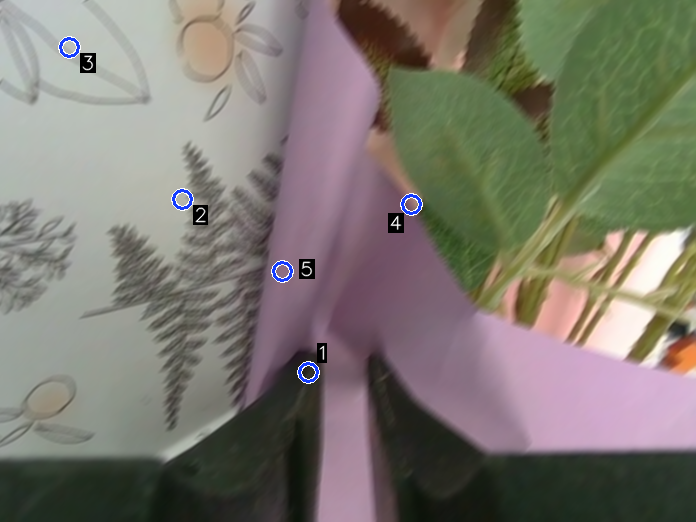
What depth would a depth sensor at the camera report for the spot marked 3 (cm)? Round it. 8
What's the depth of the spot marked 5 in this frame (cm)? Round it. 13
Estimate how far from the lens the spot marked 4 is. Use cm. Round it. 14
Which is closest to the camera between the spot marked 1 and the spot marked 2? spot marked 2
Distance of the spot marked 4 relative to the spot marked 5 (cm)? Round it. 4
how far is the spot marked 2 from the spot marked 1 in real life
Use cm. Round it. 5
